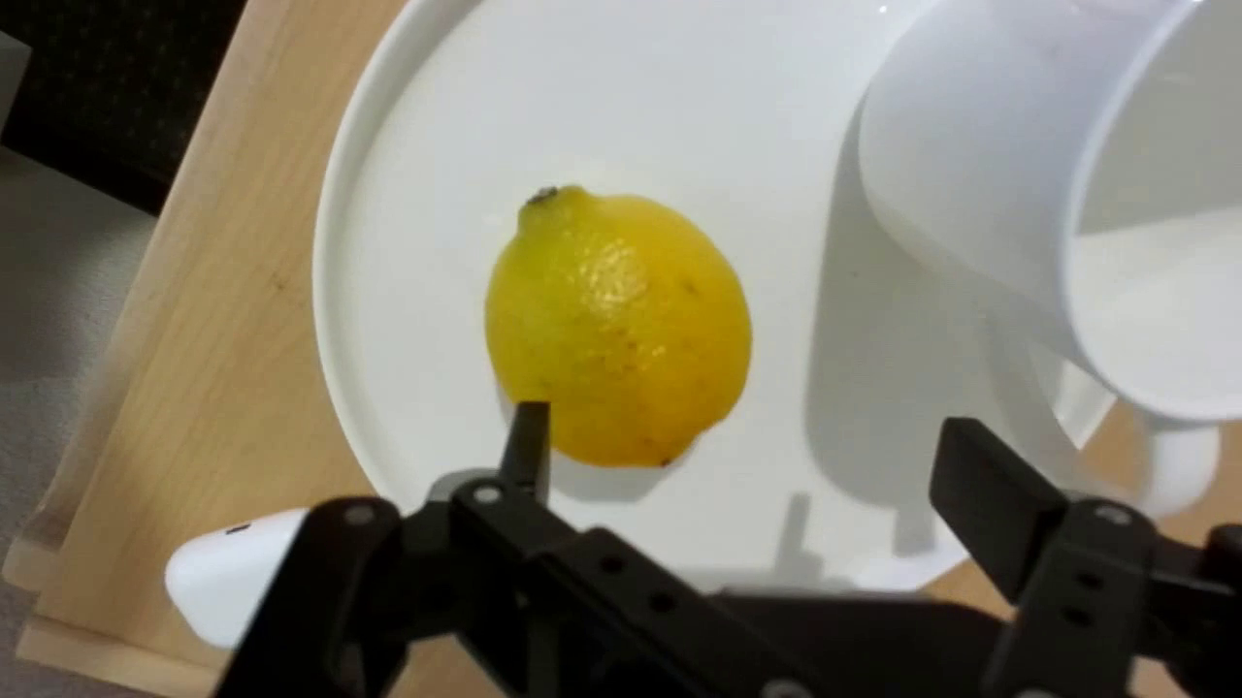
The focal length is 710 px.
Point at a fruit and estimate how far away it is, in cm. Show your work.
Location: (619, 329)
Opposite edges: (594, 466), (640, 198)
Span in pixels = √((640 - 594)² + (466 - 198)²) = 272 px
True span ≈ 7.0 cm
Distance from the camera = focal length · true span / span in pixels = 710 · 7.0 / 272 = 18.3 cm
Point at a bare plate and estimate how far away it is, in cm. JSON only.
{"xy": [408, 193], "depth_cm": 21.7}
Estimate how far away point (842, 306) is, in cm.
25.0
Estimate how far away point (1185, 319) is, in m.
0.164
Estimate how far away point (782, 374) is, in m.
0.258
